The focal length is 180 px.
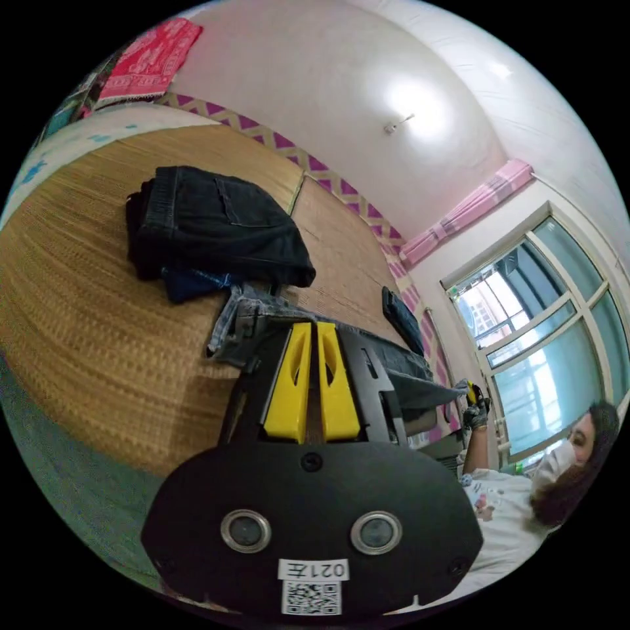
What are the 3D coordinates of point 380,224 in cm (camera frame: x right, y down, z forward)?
(87.8, -137.1, 238.7)

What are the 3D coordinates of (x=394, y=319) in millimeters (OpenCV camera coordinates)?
(440, 1, 1040)

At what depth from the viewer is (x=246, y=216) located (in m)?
0.422

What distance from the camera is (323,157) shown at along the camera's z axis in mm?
1634

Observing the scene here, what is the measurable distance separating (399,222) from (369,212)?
49.4 cm

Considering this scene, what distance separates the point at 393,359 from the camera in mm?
825

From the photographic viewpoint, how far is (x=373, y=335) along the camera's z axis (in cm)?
79.8

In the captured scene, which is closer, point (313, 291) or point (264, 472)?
point (264, 472)

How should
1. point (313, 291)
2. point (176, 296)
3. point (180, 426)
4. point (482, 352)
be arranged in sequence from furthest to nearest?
point (482, 352)
point (313, 291)
point (176, 296)
point (180, 426)

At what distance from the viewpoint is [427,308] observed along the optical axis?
209.4cm

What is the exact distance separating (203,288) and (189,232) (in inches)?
4.85

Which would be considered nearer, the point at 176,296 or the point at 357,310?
the point at 176,296

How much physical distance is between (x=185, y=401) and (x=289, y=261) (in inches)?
16.32

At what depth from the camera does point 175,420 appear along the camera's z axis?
0.725 ft

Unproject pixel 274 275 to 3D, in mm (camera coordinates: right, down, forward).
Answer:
(-121, -117, 479)

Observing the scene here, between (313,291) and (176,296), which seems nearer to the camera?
(176,296)

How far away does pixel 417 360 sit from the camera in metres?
0.991

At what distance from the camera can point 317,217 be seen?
1148 mm

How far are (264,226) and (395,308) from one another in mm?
878

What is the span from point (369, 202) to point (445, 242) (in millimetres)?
1229

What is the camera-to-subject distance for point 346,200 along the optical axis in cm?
207.1

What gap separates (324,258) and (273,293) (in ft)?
1.487

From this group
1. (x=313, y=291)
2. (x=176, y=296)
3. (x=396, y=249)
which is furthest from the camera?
(x=396, y=249)
